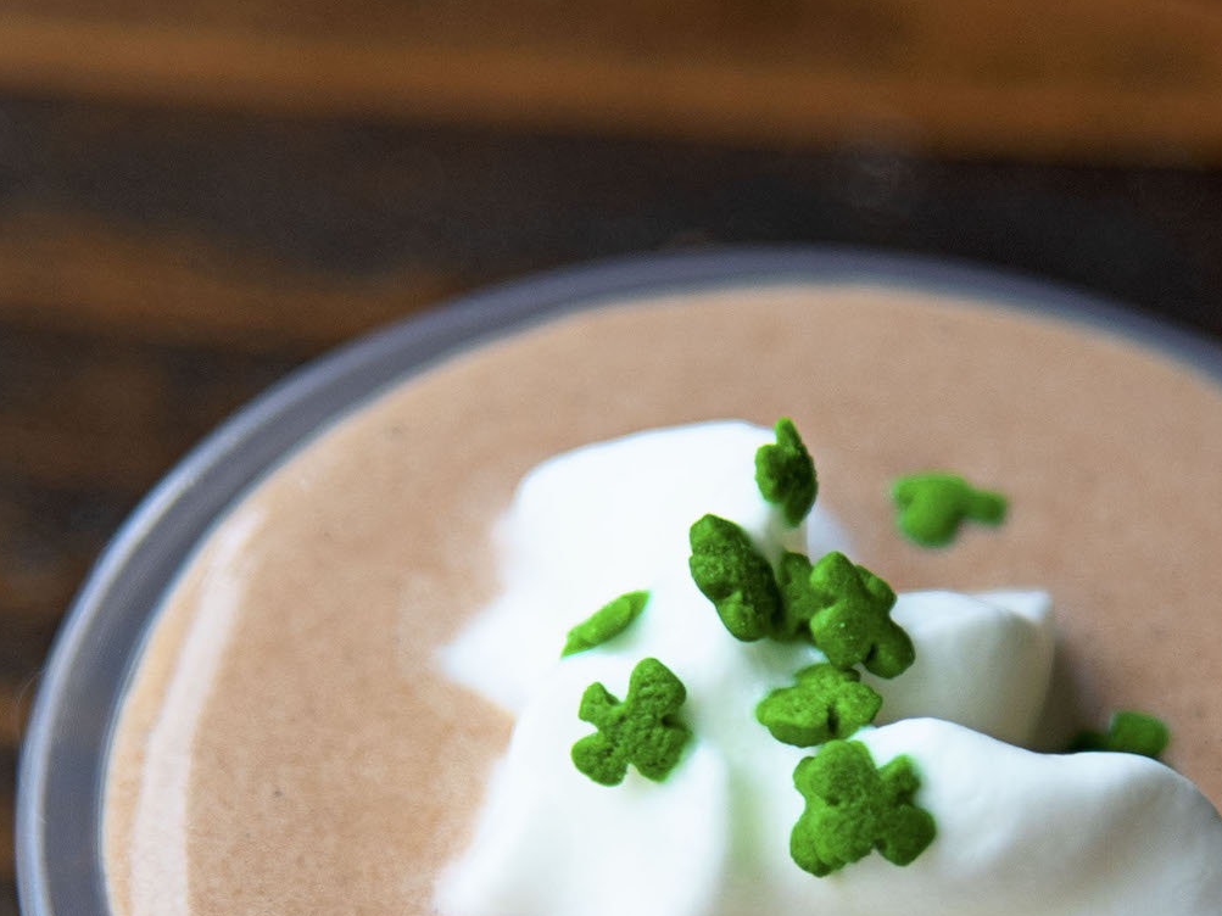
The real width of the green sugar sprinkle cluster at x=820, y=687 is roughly 27 millimeters.
